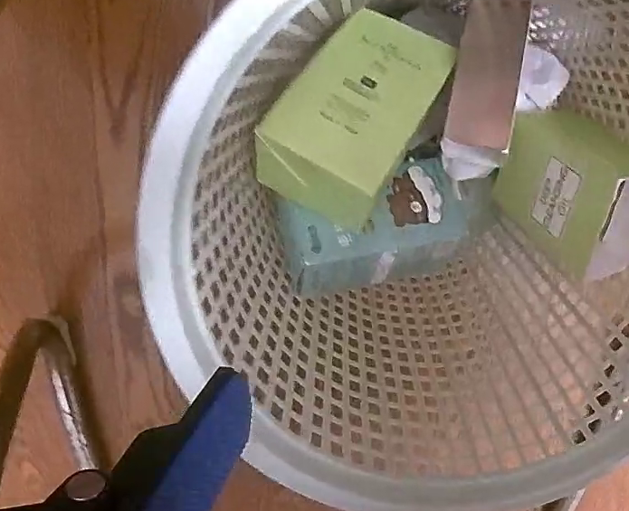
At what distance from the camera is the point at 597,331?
24.7 centimetres

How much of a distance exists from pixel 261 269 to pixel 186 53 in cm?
19.6

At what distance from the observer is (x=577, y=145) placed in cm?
23.5

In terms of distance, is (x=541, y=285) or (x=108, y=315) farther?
(x=108, y=315)

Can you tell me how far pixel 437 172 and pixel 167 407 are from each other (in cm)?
33.8

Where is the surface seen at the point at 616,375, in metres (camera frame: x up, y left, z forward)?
(-0.058, -0.138, 0.227)

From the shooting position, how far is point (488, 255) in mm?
338

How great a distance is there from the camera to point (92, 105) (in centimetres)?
37.9

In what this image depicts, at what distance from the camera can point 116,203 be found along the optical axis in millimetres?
409

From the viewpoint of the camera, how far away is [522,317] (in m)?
0.286

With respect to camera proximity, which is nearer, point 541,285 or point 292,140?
point 292,140

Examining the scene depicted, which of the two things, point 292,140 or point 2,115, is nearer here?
point 292,140

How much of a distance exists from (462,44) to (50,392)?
0.445m

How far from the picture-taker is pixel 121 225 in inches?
16.40

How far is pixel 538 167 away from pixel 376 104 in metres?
0.093

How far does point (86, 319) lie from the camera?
0.446 m

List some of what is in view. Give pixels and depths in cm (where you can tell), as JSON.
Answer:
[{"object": "teal carton", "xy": [355, 250], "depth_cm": 24.2}, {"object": "pinkish-grey box", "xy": [486, 78], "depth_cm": 23.1}, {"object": "white mesh waste basket", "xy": [174, 204]}, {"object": "green DHC box", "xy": [346, 123], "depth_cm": 22.8}]

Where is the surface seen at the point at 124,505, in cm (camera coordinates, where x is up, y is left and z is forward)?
(-3.8, 3.1, 7.6)
